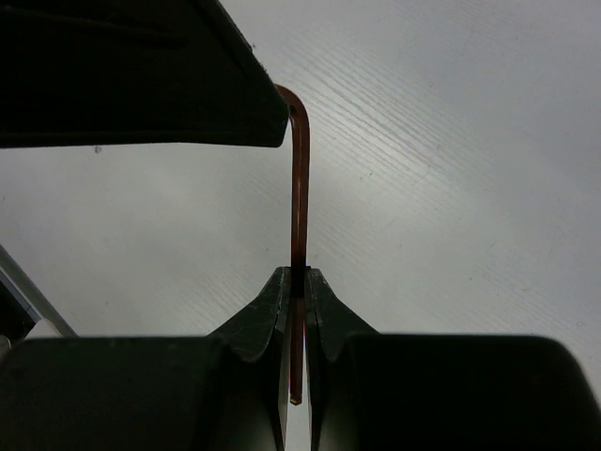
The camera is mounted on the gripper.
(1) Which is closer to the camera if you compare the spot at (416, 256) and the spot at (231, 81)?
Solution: spot at (231, 81)
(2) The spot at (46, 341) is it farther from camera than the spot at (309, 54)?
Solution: no
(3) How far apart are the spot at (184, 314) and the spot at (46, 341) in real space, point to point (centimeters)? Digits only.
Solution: 28.6
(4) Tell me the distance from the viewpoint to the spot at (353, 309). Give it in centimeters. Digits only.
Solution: 27.1
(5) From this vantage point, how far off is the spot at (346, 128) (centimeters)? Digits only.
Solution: 28.8
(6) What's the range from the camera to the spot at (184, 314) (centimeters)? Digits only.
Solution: 30.4
